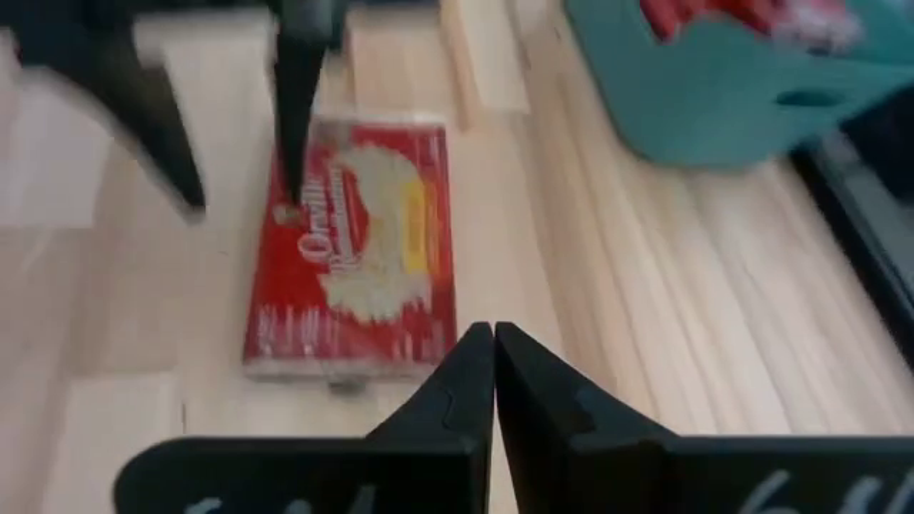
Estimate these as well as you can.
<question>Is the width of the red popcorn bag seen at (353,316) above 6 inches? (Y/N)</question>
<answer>N</answer>
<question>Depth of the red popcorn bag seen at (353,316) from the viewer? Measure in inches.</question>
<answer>9.3 inches</answer>
